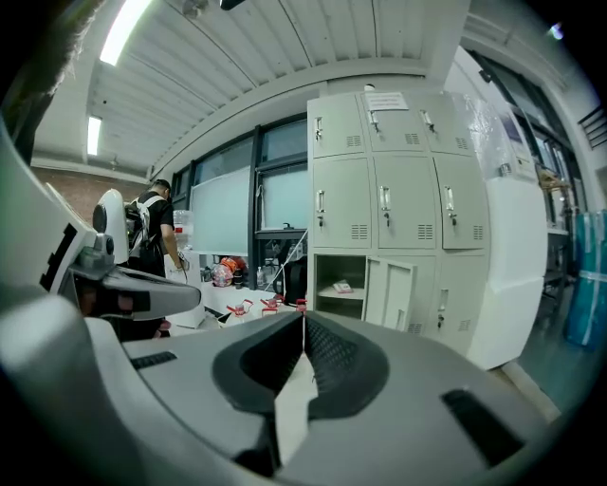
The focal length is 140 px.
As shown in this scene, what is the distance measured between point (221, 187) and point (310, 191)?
6.251 ft

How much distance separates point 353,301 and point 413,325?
0.485 m

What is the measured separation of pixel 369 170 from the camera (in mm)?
578

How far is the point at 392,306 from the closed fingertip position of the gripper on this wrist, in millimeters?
477

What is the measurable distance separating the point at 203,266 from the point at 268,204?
165.7 cm

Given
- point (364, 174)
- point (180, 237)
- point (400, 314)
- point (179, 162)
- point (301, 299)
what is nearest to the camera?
point (400, 314)

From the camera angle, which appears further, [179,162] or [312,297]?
[179,162]

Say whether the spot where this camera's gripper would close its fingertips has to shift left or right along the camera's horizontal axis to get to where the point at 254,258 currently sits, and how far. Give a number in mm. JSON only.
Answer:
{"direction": "left", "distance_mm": 569}

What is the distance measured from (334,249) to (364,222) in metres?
0.178

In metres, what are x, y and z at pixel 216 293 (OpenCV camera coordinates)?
(-1.041, 0.638, 1.517)

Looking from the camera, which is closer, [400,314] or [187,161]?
[400,314]

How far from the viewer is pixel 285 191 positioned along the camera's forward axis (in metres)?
1.561

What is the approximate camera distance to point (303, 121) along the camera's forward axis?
1.521m

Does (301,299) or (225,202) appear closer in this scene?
(301,299)

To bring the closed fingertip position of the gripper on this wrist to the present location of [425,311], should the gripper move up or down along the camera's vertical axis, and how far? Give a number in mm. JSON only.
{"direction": "down", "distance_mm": 267}

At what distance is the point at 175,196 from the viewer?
2459 millimetres

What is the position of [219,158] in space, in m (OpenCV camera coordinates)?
(-1.422, -1.393, 2.042)

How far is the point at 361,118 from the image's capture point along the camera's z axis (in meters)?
0.573

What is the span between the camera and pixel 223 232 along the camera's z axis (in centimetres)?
192.0

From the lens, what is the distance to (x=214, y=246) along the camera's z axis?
6.568ft

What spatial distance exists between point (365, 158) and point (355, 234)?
0.365 metres

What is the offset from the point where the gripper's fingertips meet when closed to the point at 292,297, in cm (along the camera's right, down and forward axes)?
(-8.5, 44.1, 109.0)

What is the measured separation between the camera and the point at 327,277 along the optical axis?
3.339 ft

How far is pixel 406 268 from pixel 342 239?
11.94 inches

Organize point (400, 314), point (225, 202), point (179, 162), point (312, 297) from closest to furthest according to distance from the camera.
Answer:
point (400, 314)
point (312, 297)
point (225, 202)
point (179, 162)

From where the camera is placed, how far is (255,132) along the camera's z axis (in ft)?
5.374

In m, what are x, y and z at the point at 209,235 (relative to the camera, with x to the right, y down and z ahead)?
(-1.506, -0.080, 2.057)
